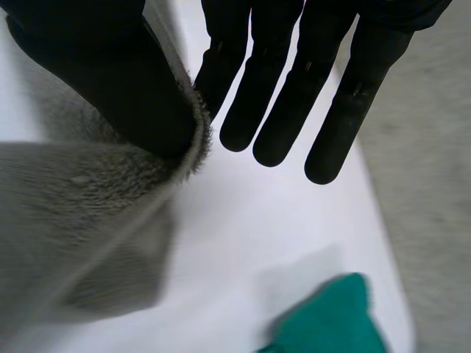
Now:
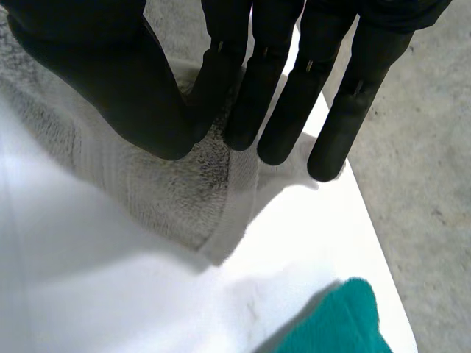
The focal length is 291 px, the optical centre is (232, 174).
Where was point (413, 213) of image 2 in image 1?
[419, 218]
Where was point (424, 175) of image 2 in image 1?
[430, 185]
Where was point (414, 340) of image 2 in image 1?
[412, 327]
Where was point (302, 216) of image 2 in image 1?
[314, 221]
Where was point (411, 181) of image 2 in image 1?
[418, 189]
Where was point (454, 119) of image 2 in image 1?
[460, 137]
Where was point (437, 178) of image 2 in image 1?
[442, 189]
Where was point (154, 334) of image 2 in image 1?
[203, 304]
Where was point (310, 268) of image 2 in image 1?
[318, 263]
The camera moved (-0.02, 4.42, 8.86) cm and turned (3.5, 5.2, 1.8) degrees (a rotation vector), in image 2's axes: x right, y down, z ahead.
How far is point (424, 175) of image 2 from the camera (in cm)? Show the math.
Same point in image 1: (430, 185)
Lens distortion: small
With the camera's turn undone = (430, 185) rotated by (-3.5, -5.2, -1.8) degrees = (395, 196)
Shift in x = 395 - 424 = -29 px
Pixels from centre = 395 - 232 = 163 px
Depth = (focal length * move right - pixels from centre * move ahead) / shift = (291 * (-0.02) - 163 * 8.86) / (-29) = (-5.82 - 1444.18) / (-29) = -1450 / (-29) = 50.0 cm
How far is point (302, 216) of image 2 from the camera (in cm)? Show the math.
Same point in image 1: (314, 221)
Lens distortion: small
With the camera's turn undone = (314, 221) rotated by (-3.5, -5.2, -1.8) degrees = (289, 236)
Shift in y = 236 - 216 = 20 px
Pixels from centre = 236 - 174 = 62 px
Depth = (focal length * move down - pixels from centre * move ahead) / shift = (291 * 4.42 - 62 * 8.86) / 20 = (1286.22 - 549.32) / 20 = 736.9 / 20 = 36.8 cm
